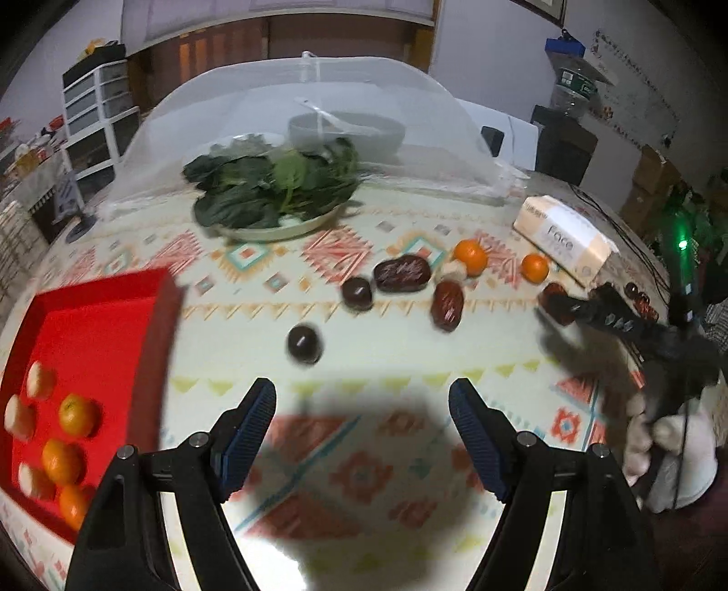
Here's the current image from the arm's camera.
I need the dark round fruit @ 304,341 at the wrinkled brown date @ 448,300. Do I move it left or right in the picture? Right
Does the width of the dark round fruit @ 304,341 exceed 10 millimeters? Yes
